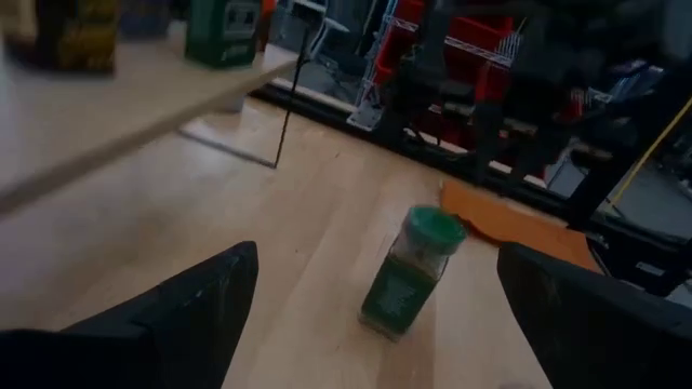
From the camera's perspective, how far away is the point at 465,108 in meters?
0.38

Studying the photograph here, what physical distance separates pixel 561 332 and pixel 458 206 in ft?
1.52

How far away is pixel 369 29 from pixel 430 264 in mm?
3539

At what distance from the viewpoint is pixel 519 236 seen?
0.51 metres

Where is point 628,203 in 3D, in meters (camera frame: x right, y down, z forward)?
(2.455, 0.045, 3.034)

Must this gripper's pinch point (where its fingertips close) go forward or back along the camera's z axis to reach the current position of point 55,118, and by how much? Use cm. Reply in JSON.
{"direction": "forward", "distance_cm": 4.4}

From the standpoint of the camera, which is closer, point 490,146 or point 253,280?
point 253,280

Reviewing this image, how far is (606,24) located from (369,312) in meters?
0.33

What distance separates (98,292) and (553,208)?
67.6cm

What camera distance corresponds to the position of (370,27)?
3352mm

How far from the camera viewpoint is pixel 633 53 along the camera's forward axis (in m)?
0.30

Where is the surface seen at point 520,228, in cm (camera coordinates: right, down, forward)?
(26.4, 4.6, 53.5)

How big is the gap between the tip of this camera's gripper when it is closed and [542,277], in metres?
0.04

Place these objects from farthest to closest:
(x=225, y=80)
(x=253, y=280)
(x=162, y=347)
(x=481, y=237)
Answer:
(x=481, y=237) → (x=225, y=80) → (x=253, y=280) → (x=162, y=347)

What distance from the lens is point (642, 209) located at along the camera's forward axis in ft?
9.93

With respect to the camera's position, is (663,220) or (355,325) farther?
(663,220)

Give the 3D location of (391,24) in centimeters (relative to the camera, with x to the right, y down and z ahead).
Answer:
(24.3, -97.0, 194.0)

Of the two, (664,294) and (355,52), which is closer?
(664,294)

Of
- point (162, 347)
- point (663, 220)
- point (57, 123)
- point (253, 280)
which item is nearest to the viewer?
point (162, 347)

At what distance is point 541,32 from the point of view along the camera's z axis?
1.078ft

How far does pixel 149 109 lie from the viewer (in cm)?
18.6

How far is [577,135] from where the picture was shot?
330 millimetres

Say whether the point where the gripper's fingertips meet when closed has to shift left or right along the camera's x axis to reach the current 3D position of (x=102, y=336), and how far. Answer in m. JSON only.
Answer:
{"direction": "left", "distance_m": 0.044}

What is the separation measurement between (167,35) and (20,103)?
0.582ft

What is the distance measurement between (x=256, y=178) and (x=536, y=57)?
33.0cm

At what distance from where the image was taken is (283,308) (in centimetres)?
29.1

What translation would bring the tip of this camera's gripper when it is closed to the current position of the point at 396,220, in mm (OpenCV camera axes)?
(53, 10, 350)
